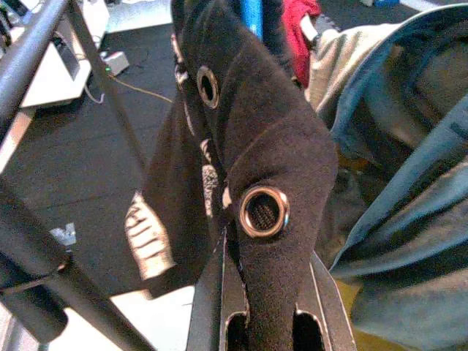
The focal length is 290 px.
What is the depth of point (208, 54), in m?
0.096
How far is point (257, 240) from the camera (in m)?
0.068
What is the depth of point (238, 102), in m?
0.082
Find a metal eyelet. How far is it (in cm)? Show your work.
Pixel: (210, 99)
Opposite edges: (204, 65), (211, 107)
Size in the image = sqrt((211 - 204)**2 + (107 - 65)**2) = 43 px
Physical size ~ 1.5 cm
Distance from the camera = focal length * physical size / size in the image = 290 * 1.5 / 43 = 10.1 cm
